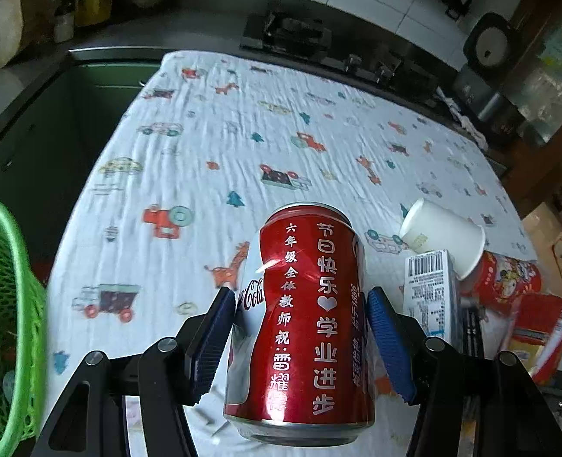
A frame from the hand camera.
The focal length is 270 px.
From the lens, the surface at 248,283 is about 0.11 m away.
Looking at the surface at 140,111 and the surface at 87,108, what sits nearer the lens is the surface at 140,111.
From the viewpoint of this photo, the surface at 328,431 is 0.07 m away.
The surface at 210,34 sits 0.54 m from the camera.
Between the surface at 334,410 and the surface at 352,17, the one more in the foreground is the surface at 334,410.
